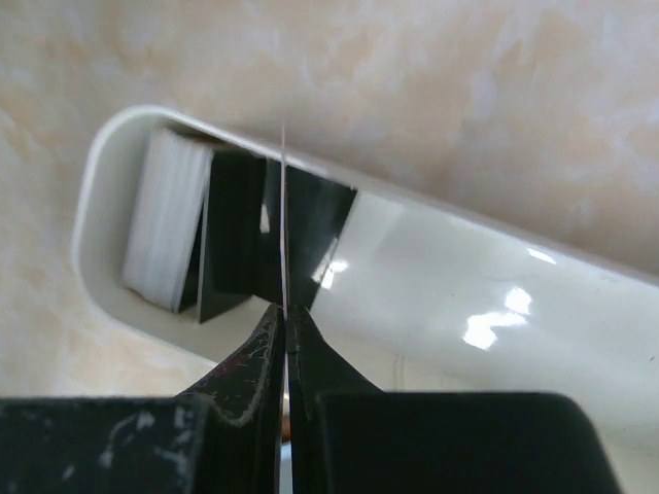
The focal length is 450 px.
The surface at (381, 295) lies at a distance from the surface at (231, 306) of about 8.6 cm.
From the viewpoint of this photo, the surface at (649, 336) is 24.0 cm away.
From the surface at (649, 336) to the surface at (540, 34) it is 16.4 cm.
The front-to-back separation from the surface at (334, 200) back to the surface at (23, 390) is 6.7 cm.
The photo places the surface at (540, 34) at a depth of 22.6 cm.
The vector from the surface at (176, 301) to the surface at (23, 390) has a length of 20.0 cm.
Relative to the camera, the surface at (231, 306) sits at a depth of 24.4 cm.
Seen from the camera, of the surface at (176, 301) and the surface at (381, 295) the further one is the surface at (381, 295).
